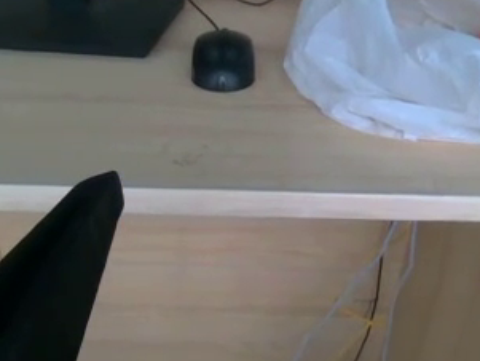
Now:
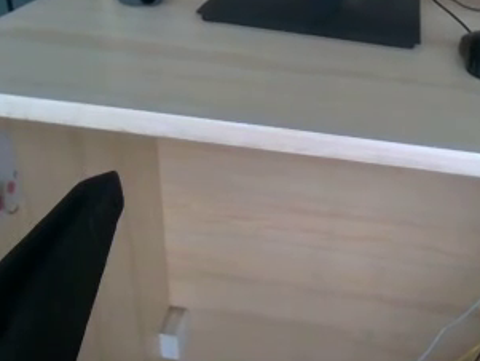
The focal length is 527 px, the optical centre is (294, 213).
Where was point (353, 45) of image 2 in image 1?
[73, 59]
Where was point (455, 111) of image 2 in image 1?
[140, 132]
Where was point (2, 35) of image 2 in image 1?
out of view
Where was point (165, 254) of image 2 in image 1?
hidden
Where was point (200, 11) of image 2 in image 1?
out of view
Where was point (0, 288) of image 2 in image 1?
on the gripper
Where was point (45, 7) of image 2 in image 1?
out of view
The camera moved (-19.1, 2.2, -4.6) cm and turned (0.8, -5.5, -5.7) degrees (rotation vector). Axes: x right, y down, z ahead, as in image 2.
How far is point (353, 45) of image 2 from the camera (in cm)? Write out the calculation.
Match in image 1: (73, 59)
Lens distortion: small
Corrected for the turn = (73, 59) rotated by (-0.8, 5.5, 5.7) degrees = (146, 54)
Disparity in x = 146 - 353 = -207 px
Pixels from centre = 146 - 294 = -148 px
Depth = (focal length * move right - pixels from centre * move ahead) / disparity = (527 * (-19.1) - (-148) * (-4.6)) / (-207) = (-10065.7 - 680.8) / (-207) = -10746.5 / (-207) = 51.9 cm
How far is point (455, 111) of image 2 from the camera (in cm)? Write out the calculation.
Match in image 1: (140, 132)
Lens distortion: small
Corrected for the turn = (140, 132) rotated by (-0.8, 5.5, 5.7) degrees = (202, 129)
Disparity in x = 202 - 455 = -253 px
Pixels from centre = 202 - 294 = -92 px
Depth = (focal length * move right - pixels from centre * move ahead) / disparity = (527 * (-19.1) - (-92) * (-4.6)) / (-253) = (-10065.7 - 423.2) / (-253) = -10488.9 / (-253) = 41.5 cm
